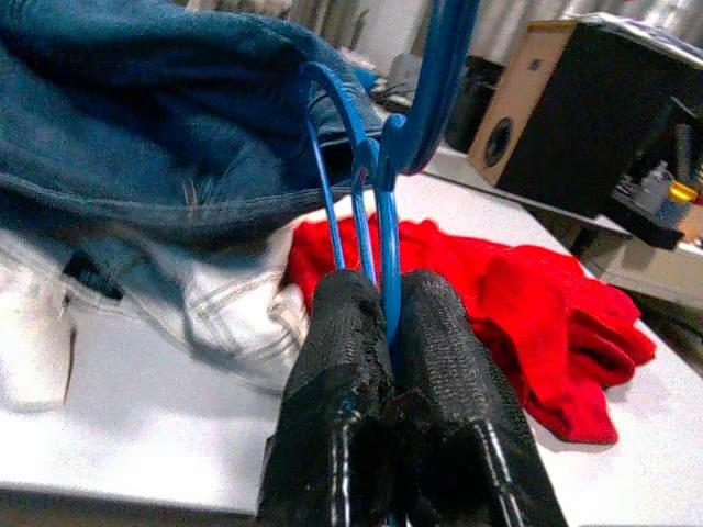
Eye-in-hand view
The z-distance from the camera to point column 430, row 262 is 331mm.
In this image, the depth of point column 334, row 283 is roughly 84mm.
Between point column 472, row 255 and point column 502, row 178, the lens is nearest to point column 472, row 255.
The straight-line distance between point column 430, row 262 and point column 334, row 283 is 254mm.
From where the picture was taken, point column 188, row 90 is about 237mm away.
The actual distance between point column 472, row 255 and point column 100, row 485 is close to 325mm.
